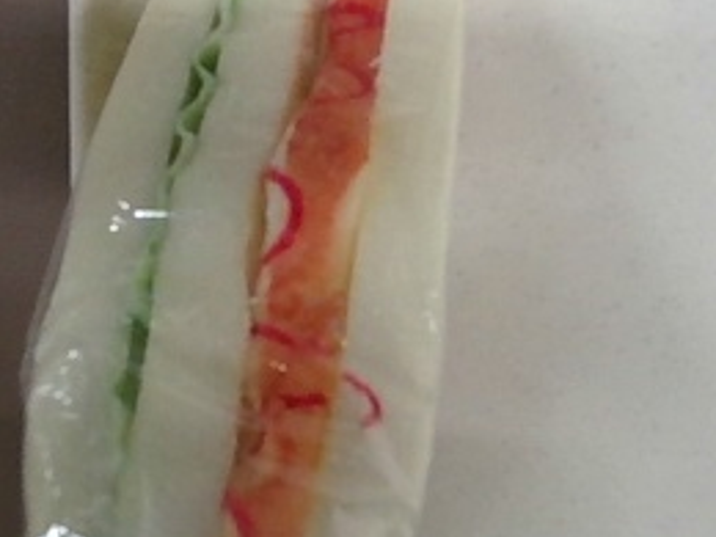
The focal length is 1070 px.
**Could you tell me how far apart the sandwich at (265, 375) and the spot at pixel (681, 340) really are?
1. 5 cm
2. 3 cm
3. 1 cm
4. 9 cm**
4. 9 cm

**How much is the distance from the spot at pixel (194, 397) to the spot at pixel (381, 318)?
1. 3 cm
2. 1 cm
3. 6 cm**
1. 3 cm

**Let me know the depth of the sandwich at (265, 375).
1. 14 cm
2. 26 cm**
1. 14 cm

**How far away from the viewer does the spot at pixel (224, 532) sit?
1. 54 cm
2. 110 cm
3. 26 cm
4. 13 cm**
4. 13 cm

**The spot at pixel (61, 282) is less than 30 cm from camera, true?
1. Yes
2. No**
1. Yes

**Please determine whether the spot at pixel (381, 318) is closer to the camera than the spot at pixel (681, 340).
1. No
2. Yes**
2. Yes

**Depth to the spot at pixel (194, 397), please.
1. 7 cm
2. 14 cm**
2. 14 cm

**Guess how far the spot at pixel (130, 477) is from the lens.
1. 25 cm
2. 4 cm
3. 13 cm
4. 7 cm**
3. 13 cm

